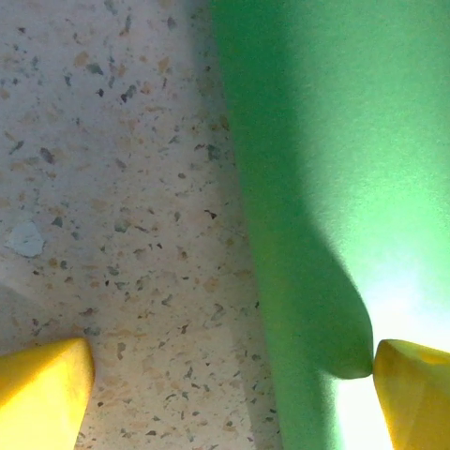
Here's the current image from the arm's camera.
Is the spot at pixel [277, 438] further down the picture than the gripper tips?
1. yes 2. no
1. yes
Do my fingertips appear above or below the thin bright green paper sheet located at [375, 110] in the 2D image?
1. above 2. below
2. below
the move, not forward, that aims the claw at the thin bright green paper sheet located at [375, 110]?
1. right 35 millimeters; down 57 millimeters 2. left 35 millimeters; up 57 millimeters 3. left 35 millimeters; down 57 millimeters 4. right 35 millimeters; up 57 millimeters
4. right 35 millimeters; up 57 millimeters
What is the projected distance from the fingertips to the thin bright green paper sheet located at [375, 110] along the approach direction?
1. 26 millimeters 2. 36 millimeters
1. 26 millimeters
